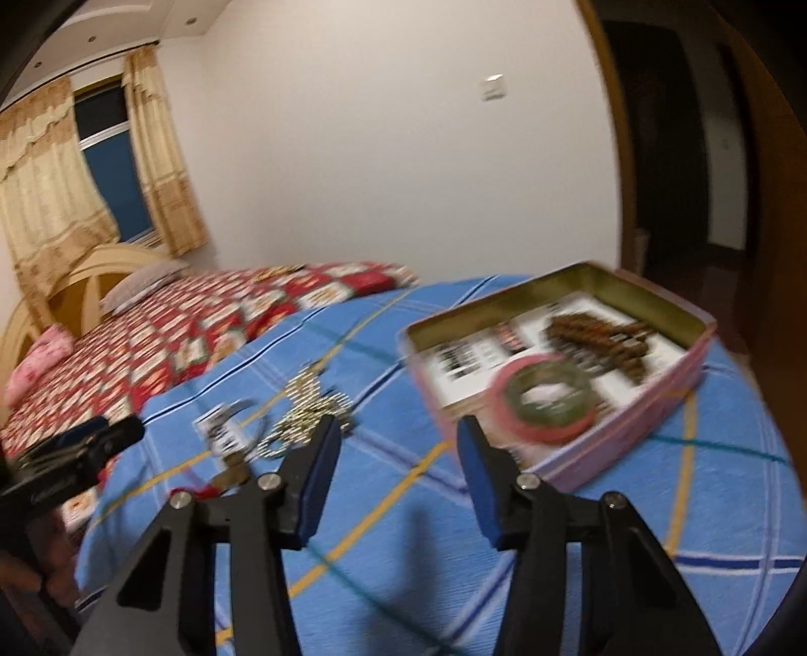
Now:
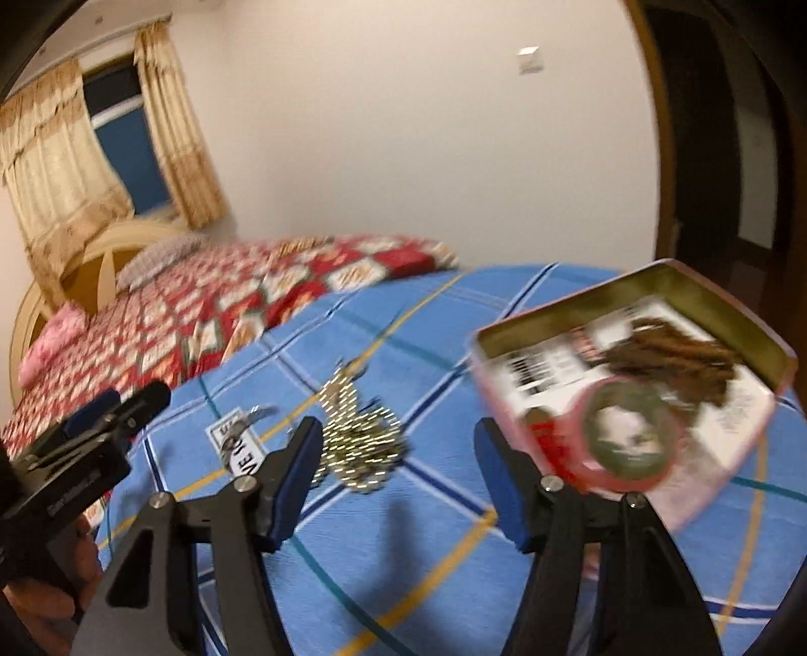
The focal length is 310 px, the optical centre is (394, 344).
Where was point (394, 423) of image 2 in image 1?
[347, 403]
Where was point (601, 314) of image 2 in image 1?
[525, 310]
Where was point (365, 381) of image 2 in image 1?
[327, 375]
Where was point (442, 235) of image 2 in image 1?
[408, 258]
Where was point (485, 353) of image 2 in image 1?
[415, 345]
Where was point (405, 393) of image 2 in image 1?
[357, 382]
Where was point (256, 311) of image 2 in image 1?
[237, 328]
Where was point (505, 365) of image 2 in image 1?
[436, 355]
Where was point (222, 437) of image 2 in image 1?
[207, 427]
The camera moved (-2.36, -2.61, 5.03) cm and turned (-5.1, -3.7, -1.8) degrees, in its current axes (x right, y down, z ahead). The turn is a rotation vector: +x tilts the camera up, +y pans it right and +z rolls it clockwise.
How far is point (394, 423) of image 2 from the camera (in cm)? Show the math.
Match in image 1: (347, 403)
Lens distortion: small
With the camera's turn undone = (347, 403) rotated by (5.1, 3.7, 1.8) degrees = (366, 373)
Shift in y = 373 - 423 = -50 px
Pixels from centre = 373 - 344 = 29 px
Depth = (focal length * move down - pixels from centre * move ahead) / shift = (310 * (-2.61) - 29 * 5.03) / (-50) = (-809.1 - 145.87) / (-50) = -954.97 / (-50) = 19.1 cm
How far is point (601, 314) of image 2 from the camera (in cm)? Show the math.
Match in image 1: (525, 310)
Lens distortion: too large to triangulate
Estimated depth ~ 19.9 cm
